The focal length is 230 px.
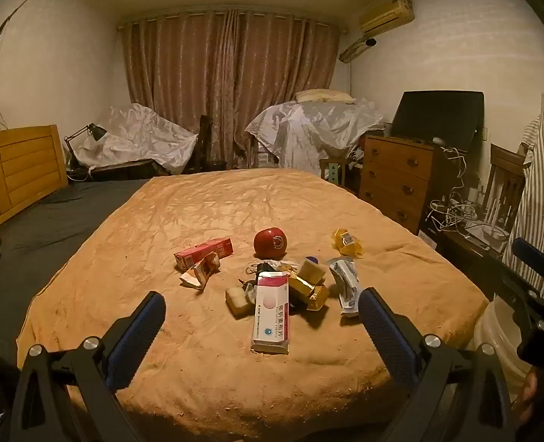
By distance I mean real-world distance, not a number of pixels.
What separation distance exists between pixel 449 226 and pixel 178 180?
62.81 inches

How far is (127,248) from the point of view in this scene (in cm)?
55.7

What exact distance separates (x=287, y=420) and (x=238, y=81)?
9.597 feet

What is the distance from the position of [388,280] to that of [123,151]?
2.15m

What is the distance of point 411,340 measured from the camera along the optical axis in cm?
7.2

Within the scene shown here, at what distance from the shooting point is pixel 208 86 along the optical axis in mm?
2359

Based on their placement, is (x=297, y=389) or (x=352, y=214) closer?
(x=297, y=389)

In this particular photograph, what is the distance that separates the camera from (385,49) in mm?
1843

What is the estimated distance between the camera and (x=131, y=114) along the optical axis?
6.553ft

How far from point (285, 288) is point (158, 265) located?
1.016 ft

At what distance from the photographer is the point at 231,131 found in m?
2.56

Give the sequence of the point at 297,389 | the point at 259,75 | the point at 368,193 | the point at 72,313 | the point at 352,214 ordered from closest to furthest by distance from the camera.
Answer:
the point at 297,389 → the point at 72,313 → the point at 352,214 → the point at 368,193 → the point at 259,75

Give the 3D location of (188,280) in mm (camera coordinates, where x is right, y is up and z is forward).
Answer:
(-163, -115, 426)

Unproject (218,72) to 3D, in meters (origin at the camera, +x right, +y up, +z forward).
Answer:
(-0.598, 1.729, 2.269)

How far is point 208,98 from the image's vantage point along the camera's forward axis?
2.41 m

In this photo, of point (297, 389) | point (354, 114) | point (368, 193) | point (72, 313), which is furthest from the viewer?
point (354, 114)

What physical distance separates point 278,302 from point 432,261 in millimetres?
458

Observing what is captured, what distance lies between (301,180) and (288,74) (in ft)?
6.63

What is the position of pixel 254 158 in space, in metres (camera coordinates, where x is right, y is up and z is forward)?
(-0.190, 0.686, 2.525)

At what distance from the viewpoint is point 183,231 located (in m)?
0.66

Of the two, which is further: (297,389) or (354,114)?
(354,114)

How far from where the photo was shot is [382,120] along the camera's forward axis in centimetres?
203.6
